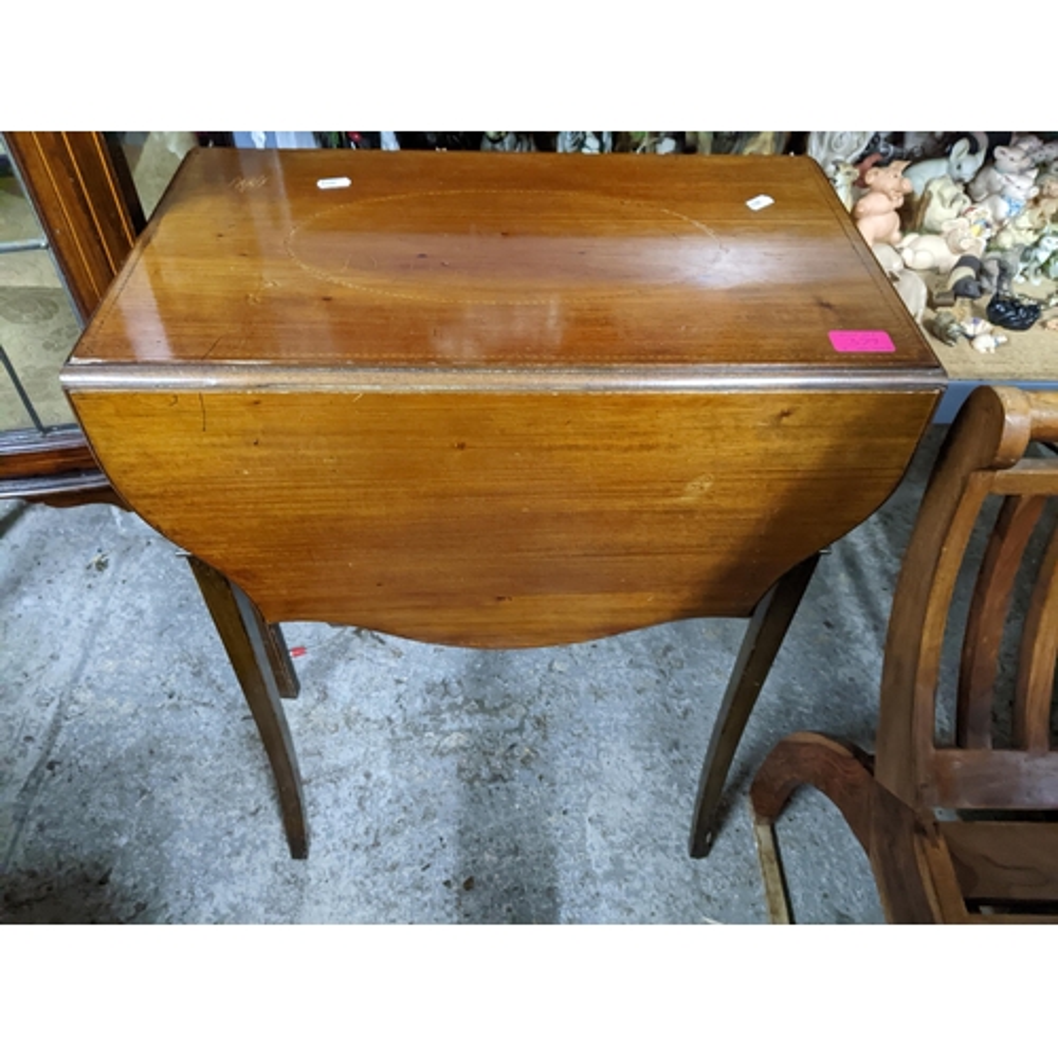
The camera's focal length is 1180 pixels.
From where this photo was taken, how far away is the table leg @ x=745, y=695? I need it in centimeters.
Answer: 95.2 centimeters
What's the depth to the mahogany pembroke table? I need it in centimeters.
Answer: 73.4 centimeters
which one closer to camera, the table top or point x=24, y=654?
Answer: The table top
How far away from the viewer does point x=599, y=278 sit? I need it in centimeters.
Answer: 82.4 centimeters
If you measured straight from the table leg @ x=745, y=695 to point x=24, y=654 with a ruler, what would you get? I need it in centimeters.
Answer: 76.2 centimeters
how far away is point x=542, y=665 from the camera in this shot
I need it in centimeters.
Answer: 126.2 centimeters
how far is it the mahogany pembroke table @ x=502, y=403 to the table top @ x=504, y=269
I need it in centimeters.
Answer: 14.0 centimeters
